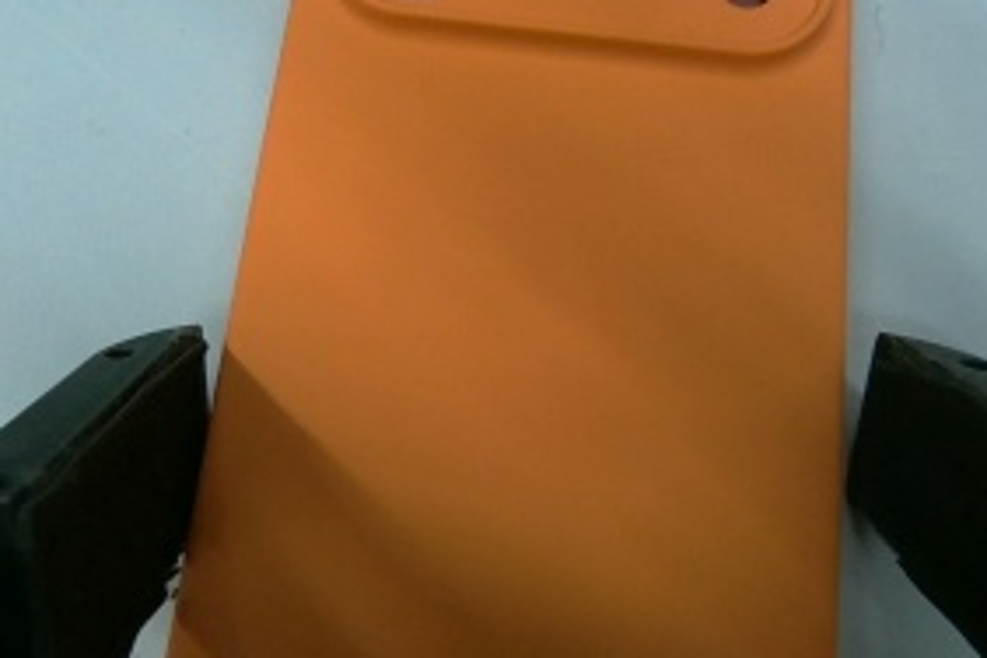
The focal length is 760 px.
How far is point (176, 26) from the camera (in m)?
0.114
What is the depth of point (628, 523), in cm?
7.9
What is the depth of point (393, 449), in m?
0.081
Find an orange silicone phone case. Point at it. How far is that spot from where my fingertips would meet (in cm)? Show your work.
Where the fingertips would meet: pixel (515, 352), depth ≈ 11.2 cm
Orange silicone phone case: pixel (512, 530), depth ≈ 7.9 cm
Forward = object depth - fingertip depth = 7.9 - 11.2 = -3.3 cm
Right of the fingertips ≈ -0.3 cm
Down from the fingertips ≈ 1.7 cm
Straight-line distance = sqrt(forward^2 + right^2 + down^2) = sqrt((-3.3)^2 + (-0.3)^2 + 1.7^2) = 3.7 cm
